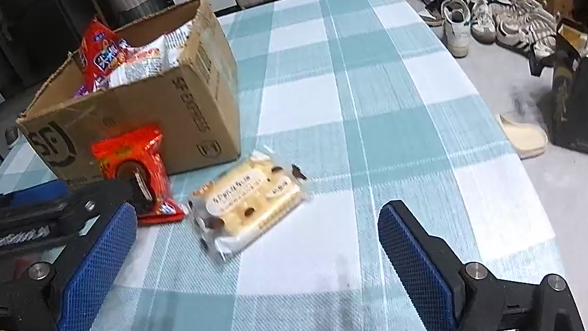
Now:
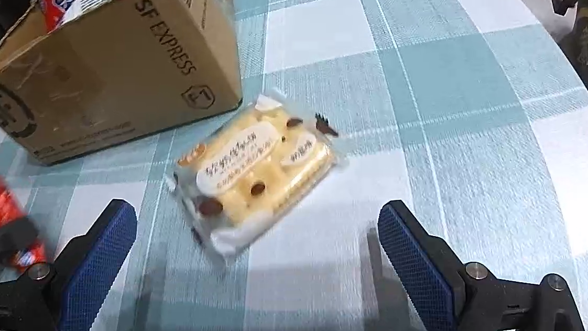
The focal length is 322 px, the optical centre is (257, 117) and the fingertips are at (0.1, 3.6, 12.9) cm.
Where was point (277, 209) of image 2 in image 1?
[262, 226]
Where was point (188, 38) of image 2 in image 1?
[206, 106]
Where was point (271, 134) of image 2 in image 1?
[260, 176]
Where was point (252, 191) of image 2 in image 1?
[245, 213]
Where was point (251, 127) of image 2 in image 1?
[247, 172]
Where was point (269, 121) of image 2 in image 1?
[259, 168]
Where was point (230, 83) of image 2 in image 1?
[233, 141]
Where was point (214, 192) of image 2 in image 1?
[219, 213]
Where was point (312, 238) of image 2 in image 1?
[286, 249]
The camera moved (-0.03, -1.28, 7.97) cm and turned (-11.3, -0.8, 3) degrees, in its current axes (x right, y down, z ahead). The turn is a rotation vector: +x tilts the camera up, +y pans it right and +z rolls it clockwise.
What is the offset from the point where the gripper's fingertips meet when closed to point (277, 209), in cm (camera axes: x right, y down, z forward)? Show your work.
In image 1: (262, 226)
Lens distortion: too large to triangulate
Depth ≈ 15.8 cm
Right of the camera = (x - centre x) * depth / focal length = (277 - 257) * 15.8 / 322 = 1.0 cm
Down from the camera = (y - centre y) * depth / focal length = (209 - 117) * 15.8 / 322 = 4.5 cm
From the fingertips = (right, down, depth) - fingertips = (1.0, 4.5, 15.8) - (0.1, 3.6, 12.9) = (0.9, 0.9, 2.9) cm
Is that point where the fingertips would close? no
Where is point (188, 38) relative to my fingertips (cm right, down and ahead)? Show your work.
In image 1: (206, 106)
Lens distortion: too large to triangulate
Depth ≈ 17.5 cm
Right of the camera ≈ -3.9 cm
Down from the camera ≈ -4.5 cm
From the fingertips = (right, down, depth) - fingertips = (-3.9, -4.5, 17.5) - (0.1, 3.6, 12.9) = (-4.0, -8.1, 4.6) cm
Is that point where the fingertips would close? no
